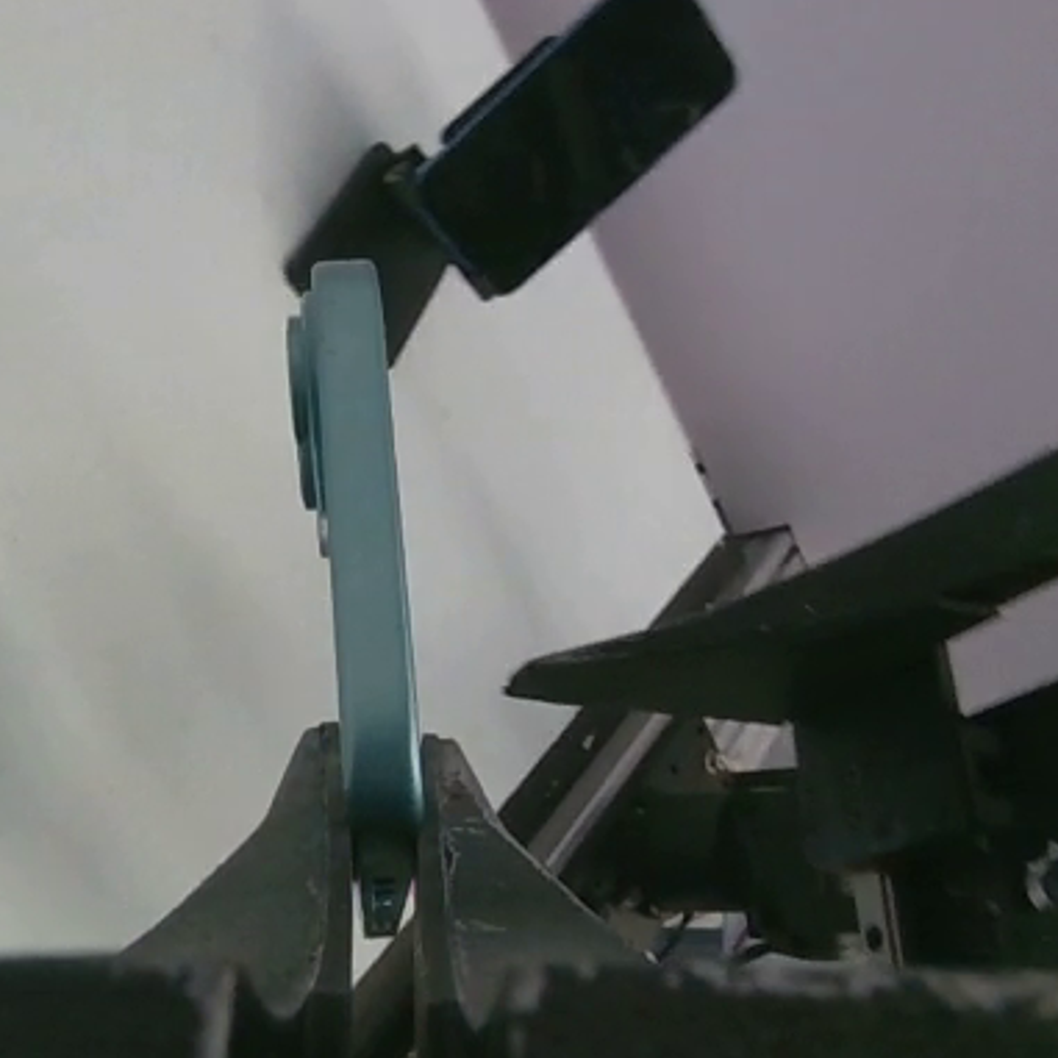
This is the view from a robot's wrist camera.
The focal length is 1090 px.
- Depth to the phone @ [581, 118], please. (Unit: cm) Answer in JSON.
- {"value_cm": 47.0}
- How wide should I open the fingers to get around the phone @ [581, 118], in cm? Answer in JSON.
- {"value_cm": 7.1}
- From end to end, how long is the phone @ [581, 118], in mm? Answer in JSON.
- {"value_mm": 143}
